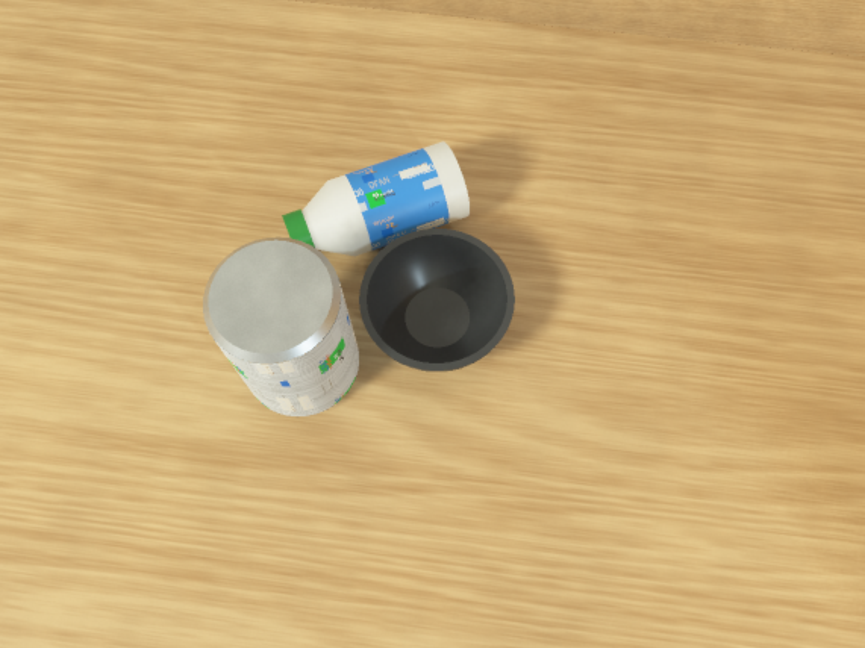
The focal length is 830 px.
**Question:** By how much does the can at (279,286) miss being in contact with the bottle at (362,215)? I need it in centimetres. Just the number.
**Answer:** 2.8

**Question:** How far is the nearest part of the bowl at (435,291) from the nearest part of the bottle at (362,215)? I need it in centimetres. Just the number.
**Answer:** 0.6

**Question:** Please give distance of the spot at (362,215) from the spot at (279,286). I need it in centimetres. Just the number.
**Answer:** 10.5

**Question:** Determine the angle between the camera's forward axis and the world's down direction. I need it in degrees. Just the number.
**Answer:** 22

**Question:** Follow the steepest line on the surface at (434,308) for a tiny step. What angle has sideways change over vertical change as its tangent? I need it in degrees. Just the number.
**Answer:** 90

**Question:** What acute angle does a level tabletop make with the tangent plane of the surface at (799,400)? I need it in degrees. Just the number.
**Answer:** 0

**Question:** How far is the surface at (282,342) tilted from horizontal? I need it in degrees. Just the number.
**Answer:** 1

